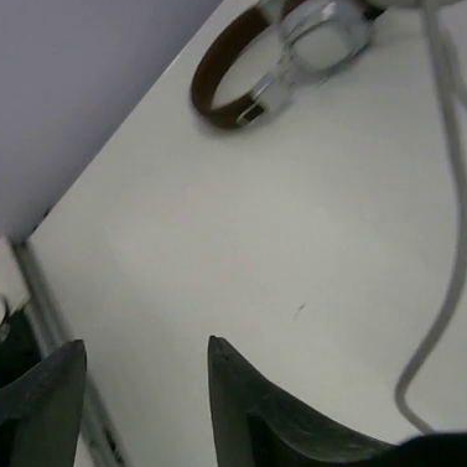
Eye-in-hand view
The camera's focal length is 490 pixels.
Prompt: Give me the fingertip distance to the headphones at (322, 22). Report lengths in centimeters. Just the number.
Response: 37.2

